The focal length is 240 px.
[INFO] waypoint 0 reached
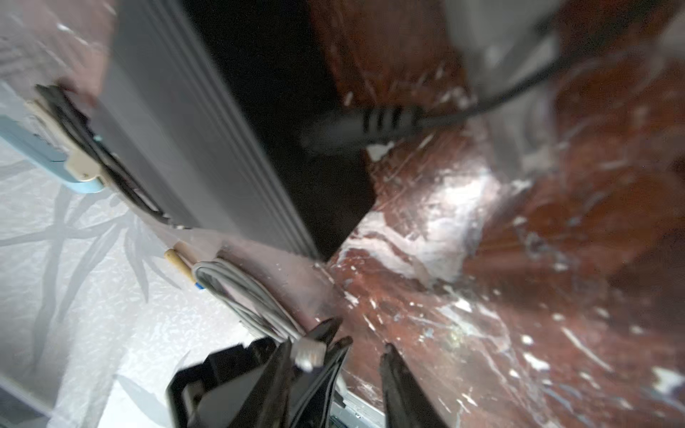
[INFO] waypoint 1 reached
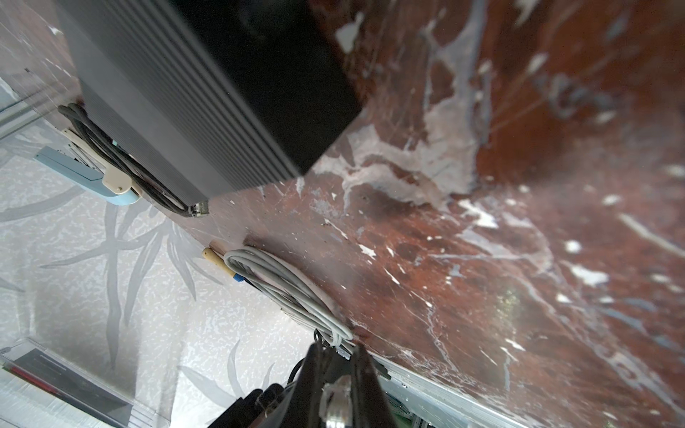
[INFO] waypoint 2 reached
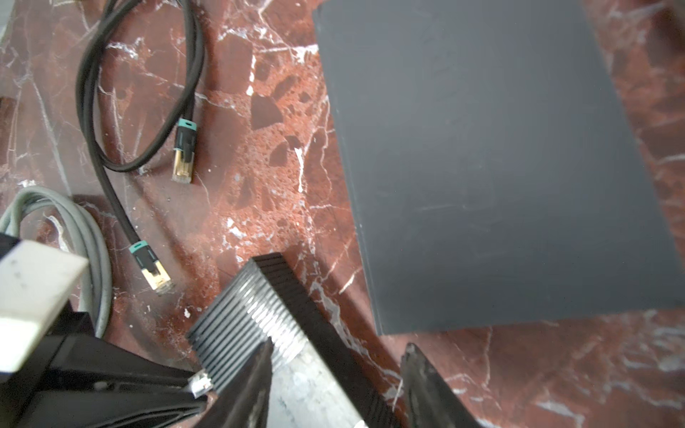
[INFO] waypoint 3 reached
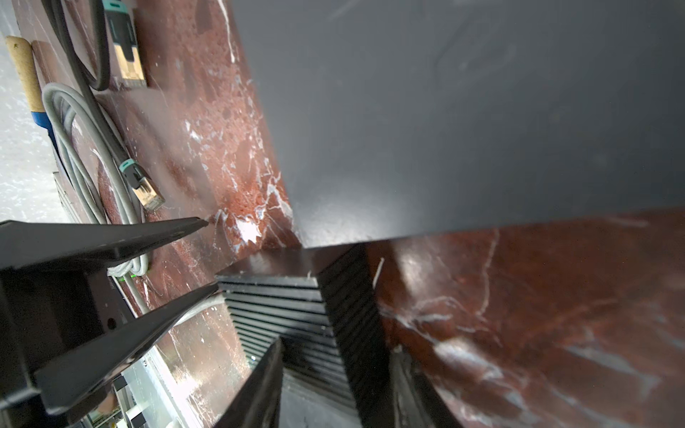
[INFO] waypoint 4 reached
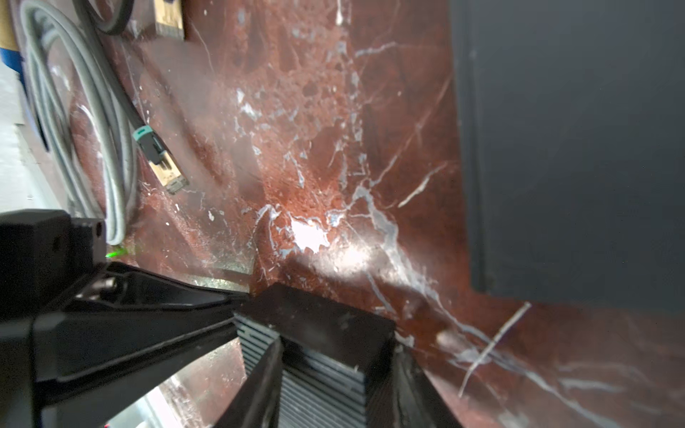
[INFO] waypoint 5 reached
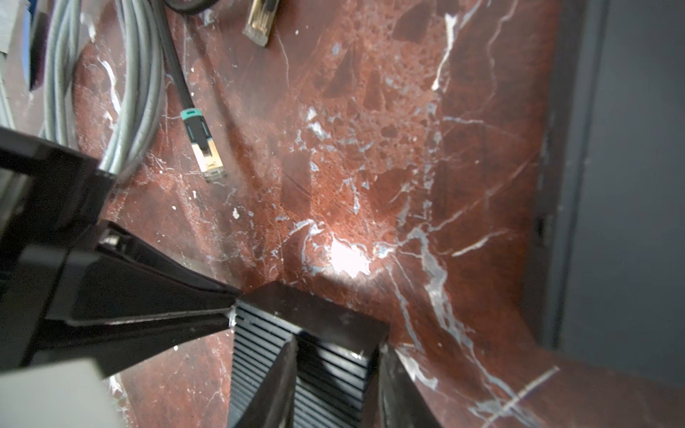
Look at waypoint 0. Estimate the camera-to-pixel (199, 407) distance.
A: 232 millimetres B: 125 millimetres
B
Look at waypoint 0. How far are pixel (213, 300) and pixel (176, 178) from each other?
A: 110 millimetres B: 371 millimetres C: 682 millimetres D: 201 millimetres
C
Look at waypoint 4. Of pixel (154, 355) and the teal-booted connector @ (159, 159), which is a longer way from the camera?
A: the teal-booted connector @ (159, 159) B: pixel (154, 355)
A
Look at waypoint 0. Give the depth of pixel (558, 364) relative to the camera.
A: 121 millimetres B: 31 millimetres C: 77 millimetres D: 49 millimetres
C
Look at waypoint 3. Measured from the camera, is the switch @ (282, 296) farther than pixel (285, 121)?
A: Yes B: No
A
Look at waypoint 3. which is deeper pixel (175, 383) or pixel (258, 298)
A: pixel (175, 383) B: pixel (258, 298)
A
